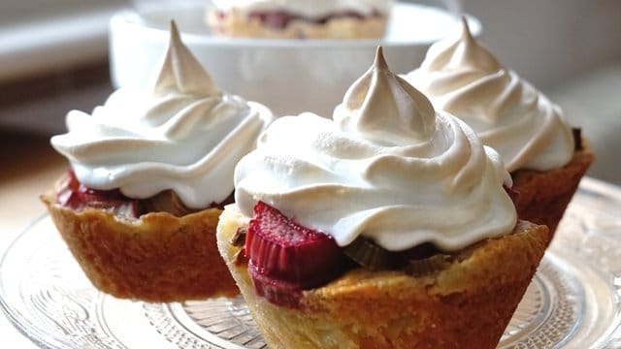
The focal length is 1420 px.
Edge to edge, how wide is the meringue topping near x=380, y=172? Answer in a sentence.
Side to side, the width of the meringue topping near x=380, y=172 is about 0.064 metres.
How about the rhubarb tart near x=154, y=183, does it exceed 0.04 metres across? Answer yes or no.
Yes
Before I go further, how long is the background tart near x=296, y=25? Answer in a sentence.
Judging from the image, the background tart near x=296, y=25 is about 0.073 metres long.
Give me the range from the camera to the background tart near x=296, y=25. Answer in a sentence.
The background tart near x=296, y=25 sits 0.579 metres from the camera.
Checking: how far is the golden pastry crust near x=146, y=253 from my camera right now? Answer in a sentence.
Judging by eye, the golden pastry crust near x=146, y=253 is 0.393 metres from the camera.
